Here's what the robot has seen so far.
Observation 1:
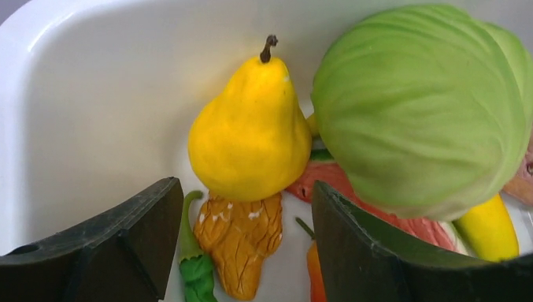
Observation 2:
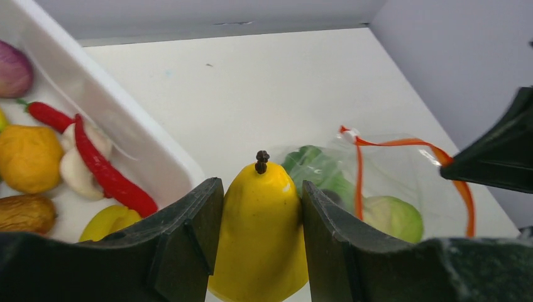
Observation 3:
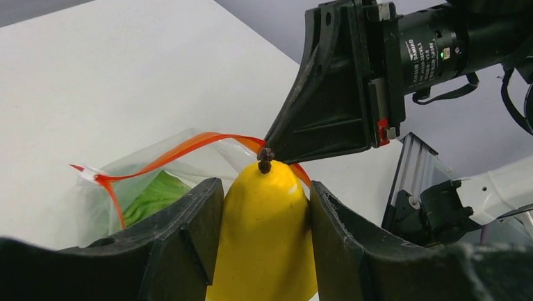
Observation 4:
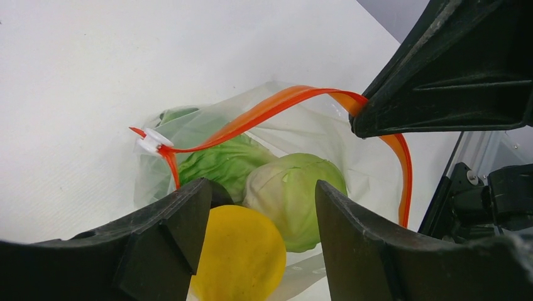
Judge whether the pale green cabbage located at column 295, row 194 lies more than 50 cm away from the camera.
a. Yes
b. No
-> b
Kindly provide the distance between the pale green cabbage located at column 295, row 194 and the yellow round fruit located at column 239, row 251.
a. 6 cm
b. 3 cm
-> a
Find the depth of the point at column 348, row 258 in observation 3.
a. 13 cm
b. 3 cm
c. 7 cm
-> c
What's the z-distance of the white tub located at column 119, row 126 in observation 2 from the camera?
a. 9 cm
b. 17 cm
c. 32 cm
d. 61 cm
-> c
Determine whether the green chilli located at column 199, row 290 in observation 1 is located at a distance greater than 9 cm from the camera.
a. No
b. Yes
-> b
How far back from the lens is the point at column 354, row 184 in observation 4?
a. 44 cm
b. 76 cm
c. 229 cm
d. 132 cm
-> a
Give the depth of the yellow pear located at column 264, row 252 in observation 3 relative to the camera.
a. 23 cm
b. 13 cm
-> b
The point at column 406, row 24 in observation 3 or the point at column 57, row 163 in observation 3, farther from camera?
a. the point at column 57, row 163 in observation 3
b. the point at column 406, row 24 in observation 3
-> a
